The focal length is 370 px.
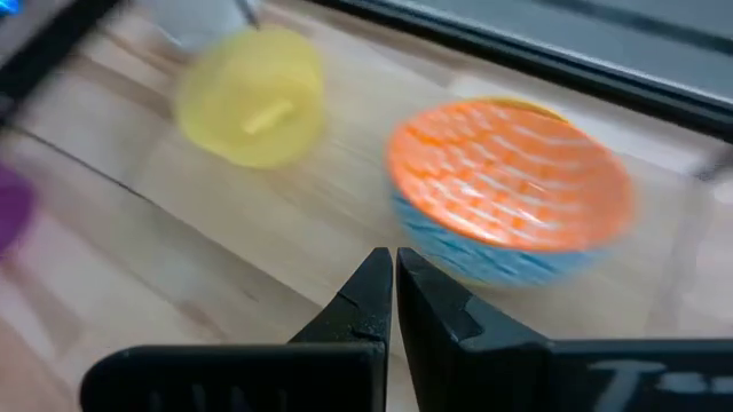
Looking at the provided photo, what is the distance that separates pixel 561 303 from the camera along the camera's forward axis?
0.234 metres

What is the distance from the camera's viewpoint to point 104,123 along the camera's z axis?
0.422m

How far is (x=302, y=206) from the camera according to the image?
29.0 cm

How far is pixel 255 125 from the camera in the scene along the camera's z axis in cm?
32.2

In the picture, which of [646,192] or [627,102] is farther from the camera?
[627,102]

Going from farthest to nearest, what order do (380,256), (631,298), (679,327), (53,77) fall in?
(53,77)
(679,327)
(631,298)
(380,256)

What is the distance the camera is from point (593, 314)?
0.749 feet

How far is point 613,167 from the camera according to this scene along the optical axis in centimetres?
18.1

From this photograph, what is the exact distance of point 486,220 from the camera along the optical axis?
18.2 cm

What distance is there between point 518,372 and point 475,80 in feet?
1.147

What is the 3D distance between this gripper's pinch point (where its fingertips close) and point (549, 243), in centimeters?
9.9

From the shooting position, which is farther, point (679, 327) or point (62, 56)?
point (62, 56)

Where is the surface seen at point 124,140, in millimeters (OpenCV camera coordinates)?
(-264, -72, 406)

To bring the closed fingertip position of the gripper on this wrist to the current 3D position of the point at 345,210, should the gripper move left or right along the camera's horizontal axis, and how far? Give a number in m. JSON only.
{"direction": "left", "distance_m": 0.025}

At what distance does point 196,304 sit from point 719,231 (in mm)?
414

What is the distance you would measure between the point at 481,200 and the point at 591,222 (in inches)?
1.99

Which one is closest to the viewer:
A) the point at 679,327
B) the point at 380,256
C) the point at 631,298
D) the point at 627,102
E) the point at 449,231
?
the point at 380,256

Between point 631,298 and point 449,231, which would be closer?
point 449,231

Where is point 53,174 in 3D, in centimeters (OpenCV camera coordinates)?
(-34.4, -3.5, 40.7)

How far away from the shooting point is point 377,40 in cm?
39.0

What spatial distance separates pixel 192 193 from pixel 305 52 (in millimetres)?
150

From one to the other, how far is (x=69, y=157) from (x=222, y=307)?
27.0 cm

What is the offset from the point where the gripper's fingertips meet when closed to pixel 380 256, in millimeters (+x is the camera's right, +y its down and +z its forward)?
(-6, -5, -11)

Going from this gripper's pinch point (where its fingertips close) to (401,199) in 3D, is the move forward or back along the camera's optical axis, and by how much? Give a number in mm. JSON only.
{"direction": "forward", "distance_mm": 83}

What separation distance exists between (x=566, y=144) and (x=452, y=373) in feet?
0.570

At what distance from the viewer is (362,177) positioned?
0.290m

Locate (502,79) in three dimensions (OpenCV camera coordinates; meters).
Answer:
(0.129, -0.119, 0.348)
